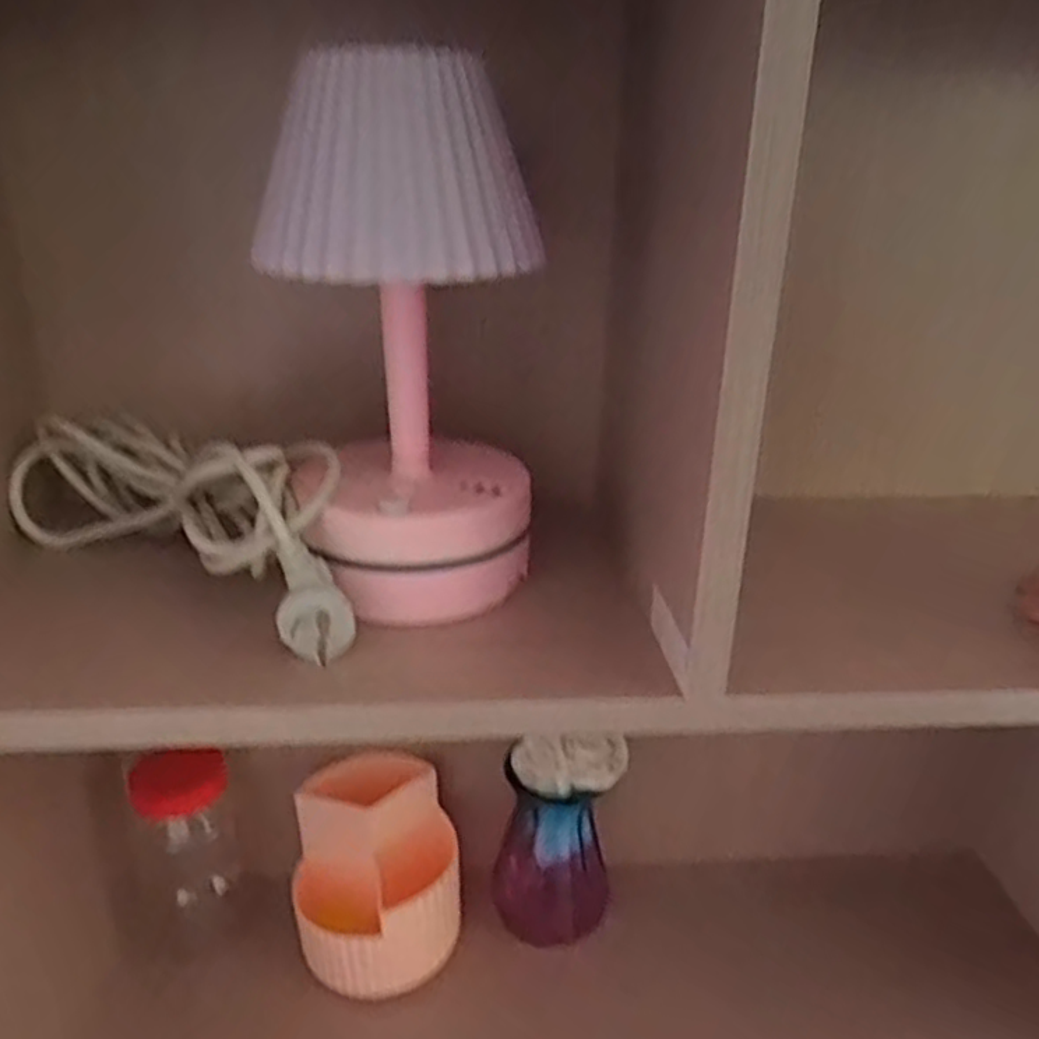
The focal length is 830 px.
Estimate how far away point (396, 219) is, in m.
0.351
